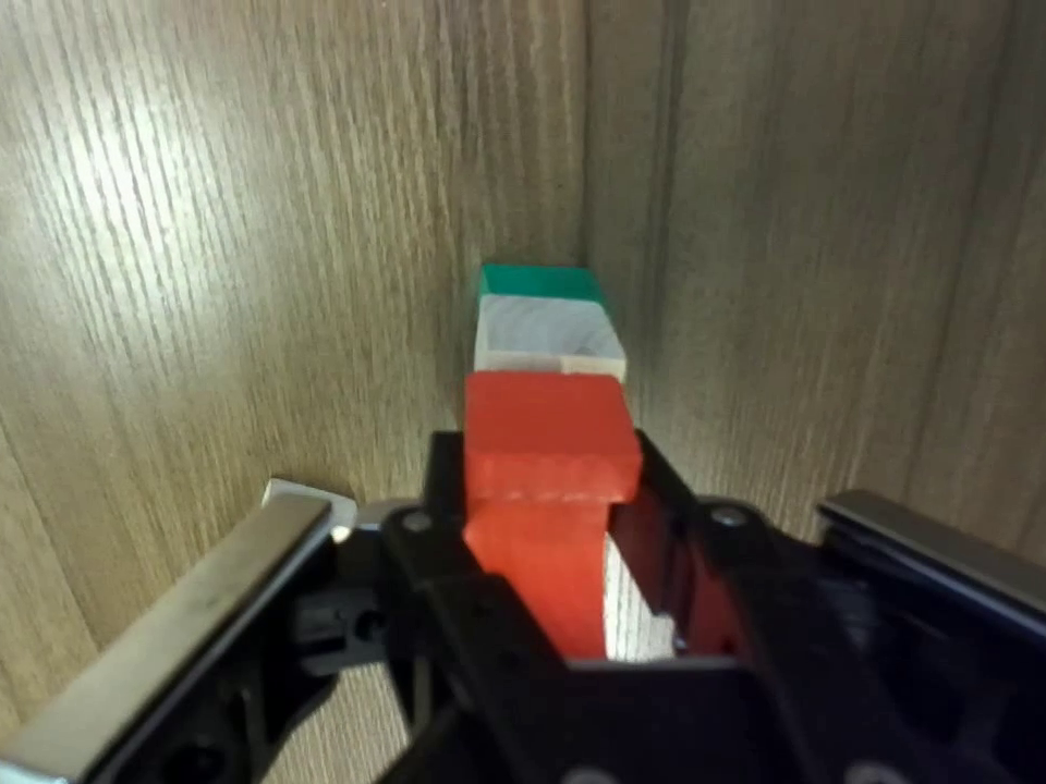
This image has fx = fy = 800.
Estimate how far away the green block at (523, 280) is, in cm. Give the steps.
Real span ≈ 3.1 cm
Edges: (481, 277), (599, 288)
Apparent span = √((599 - 481)² + (288 - 277)²) = 119 px
Depth = focal length × real span / apparent span = 800 × 3.1 / 119 = 20.8 cm
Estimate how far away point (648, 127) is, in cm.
19.9
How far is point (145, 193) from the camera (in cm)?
20.6
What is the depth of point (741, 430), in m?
0.248
